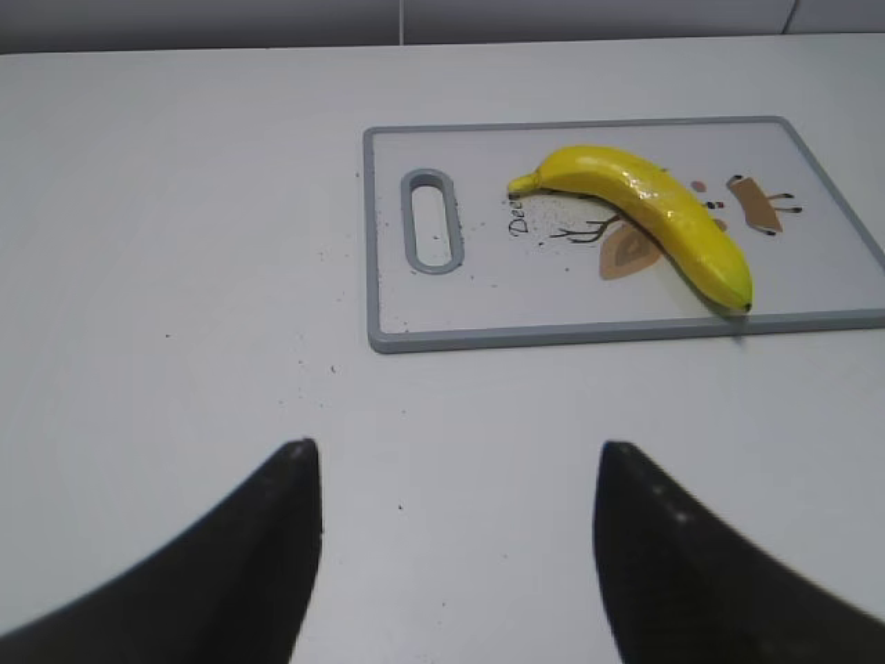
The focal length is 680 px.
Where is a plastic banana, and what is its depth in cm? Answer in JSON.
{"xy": [647, 219], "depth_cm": 47.2}
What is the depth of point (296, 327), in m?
0.425
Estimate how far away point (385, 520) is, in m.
0.348
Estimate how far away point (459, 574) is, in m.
0.332
